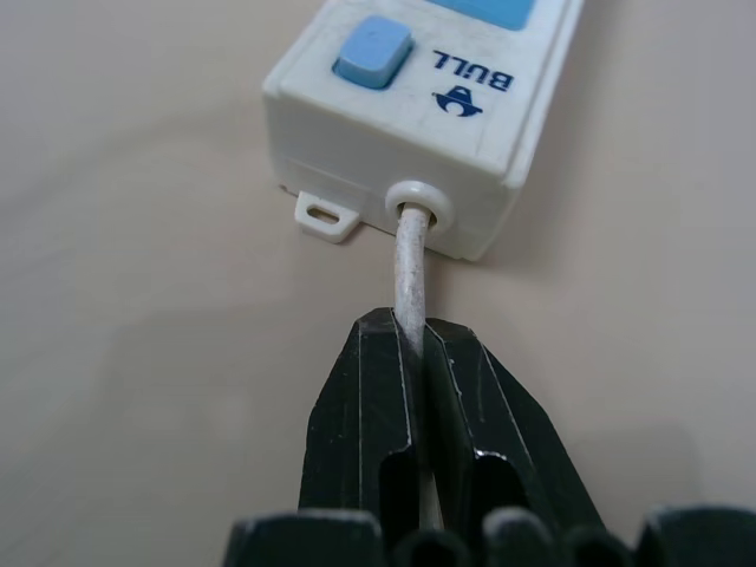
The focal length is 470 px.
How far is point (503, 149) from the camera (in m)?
0.103
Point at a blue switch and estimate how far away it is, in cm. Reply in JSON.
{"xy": [370, 51], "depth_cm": 10.7}
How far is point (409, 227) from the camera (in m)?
0.109
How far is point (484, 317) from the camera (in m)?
0.121
